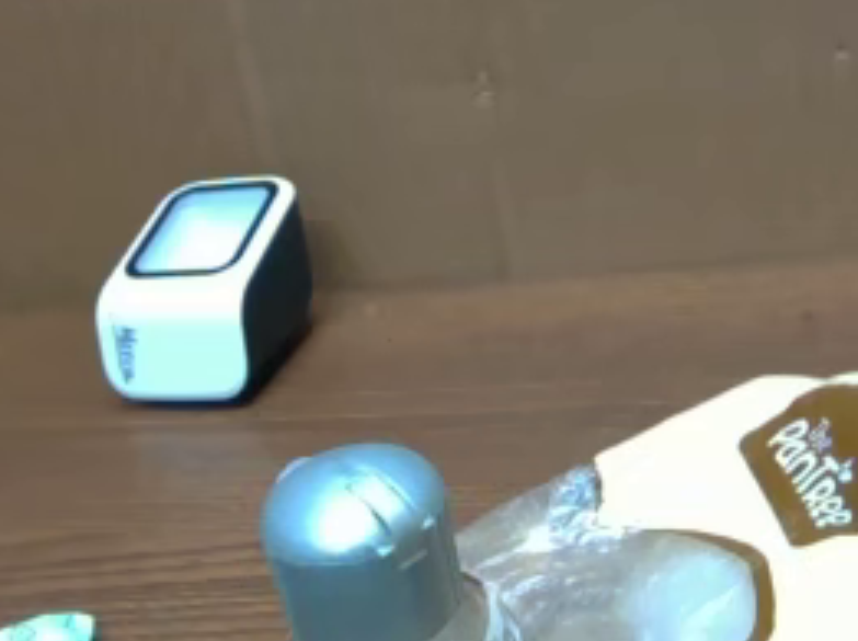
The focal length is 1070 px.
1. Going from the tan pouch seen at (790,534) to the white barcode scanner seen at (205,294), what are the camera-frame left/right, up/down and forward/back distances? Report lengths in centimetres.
left by 21.4 cm, then up by 7.5 cm, then forward by 26.1 cm
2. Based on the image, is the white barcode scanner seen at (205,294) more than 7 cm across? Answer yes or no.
yes
